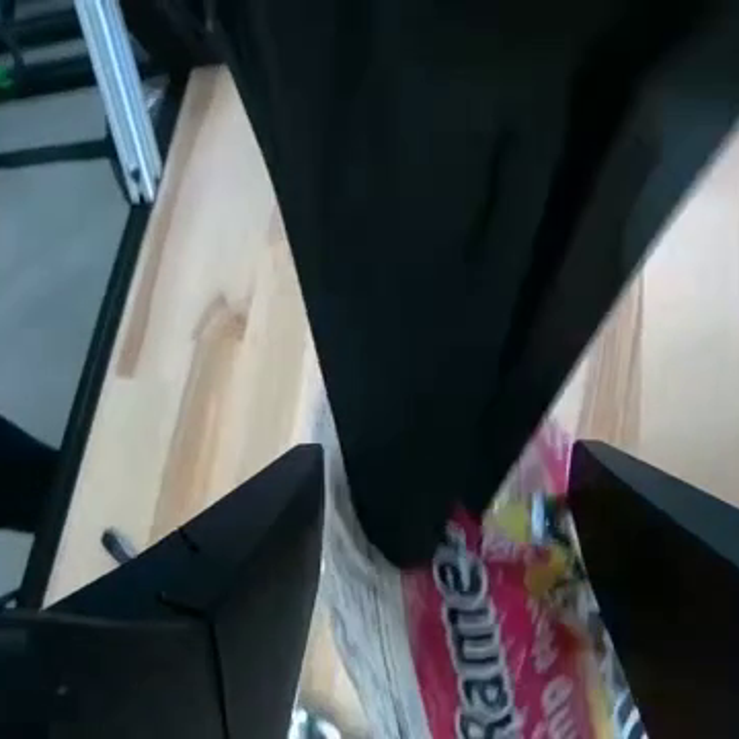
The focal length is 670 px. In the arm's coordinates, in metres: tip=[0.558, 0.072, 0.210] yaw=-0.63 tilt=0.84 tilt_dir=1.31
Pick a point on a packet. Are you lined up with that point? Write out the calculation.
Packet: at (514, 586)
Where the gripper would land, going straight down: (461, 480)
Error right in the image ≈ 0.010 m
Error up in the image ≈ -0.019 m
Image right, in the arm's axes = (cos(yaw), sin(yaw)) = (cos(-0.63), sin(-0.63)) = (0.808, -0.589)
Image up, in the arm's axes = (-sin(yaw), cos(yaw)) = (0.589, 0.808)
Move = error right · image right + error up · image up = 0.010 · (0.808, -0.589) + (-0.019) · (0.589, 0.808) = (-0.003, -0.021) m
Target = tip + move = (0.558, 0.072) + (-0.003, -0.021) = (0.555, 0.051) m
Distance to move = √((-0.003)² + (-0.021)²) = 0.021 m
Lined up (within 0.02 m)? 0.021 ≥ 0.02, so no
